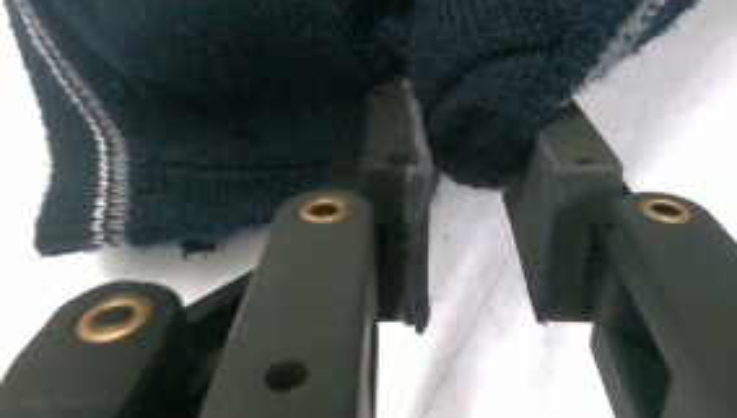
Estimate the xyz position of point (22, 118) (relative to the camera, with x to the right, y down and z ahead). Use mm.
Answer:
(-97, -26, 167)

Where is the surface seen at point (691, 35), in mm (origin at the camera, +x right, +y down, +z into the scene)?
(100, -54, 162)

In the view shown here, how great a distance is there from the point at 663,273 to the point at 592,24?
0.052m

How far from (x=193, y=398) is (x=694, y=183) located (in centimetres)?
13.7

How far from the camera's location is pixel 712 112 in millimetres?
153

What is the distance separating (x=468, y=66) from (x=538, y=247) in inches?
1.37

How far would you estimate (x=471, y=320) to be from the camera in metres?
0.139

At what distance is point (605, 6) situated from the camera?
0.096 metres

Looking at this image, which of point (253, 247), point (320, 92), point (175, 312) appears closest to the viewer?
point (175, 312)

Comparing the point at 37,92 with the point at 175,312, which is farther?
the point at 37,92

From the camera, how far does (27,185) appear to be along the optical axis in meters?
0.160

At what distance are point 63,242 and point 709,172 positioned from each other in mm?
166

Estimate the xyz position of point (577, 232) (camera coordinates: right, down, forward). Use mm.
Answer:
(33, 4, 85)

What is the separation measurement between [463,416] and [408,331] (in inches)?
0.92

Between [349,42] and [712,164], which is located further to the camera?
[712,164]

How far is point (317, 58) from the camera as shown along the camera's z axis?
0.383 ft

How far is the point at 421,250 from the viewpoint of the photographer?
95 mm

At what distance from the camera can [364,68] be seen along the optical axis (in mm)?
119

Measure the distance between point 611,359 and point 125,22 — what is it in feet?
0.359

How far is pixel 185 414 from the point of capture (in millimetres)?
70

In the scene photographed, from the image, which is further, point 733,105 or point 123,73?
point 733,105

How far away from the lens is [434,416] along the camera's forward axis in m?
0.132

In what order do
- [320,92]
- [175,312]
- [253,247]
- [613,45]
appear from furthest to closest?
[253,247]
[320,92]
[613,45]
[175,312]
